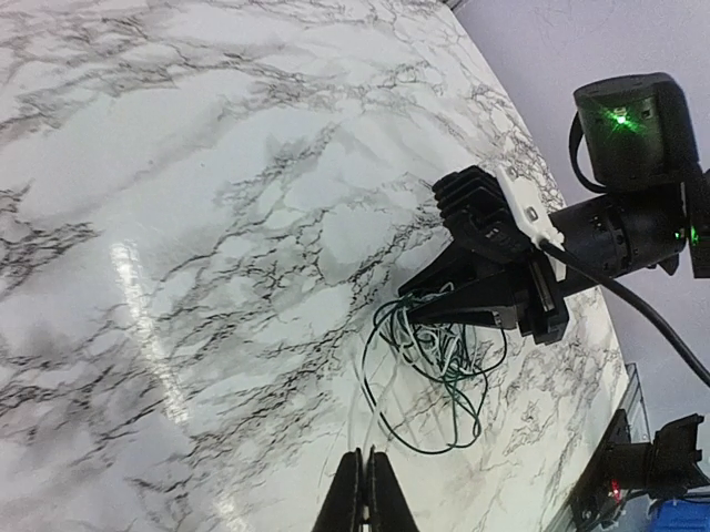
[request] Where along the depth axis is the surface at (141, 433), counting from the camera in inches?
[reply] about 6.1 inches
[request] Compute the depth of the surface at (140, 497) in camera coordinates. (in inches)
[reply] about 5.7 inches
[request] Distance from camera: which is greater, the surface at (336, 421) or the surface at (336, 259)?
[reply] the surface at (336, 259)
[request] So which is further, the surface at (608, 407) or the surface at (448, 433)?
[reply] the surface at (608, 407)
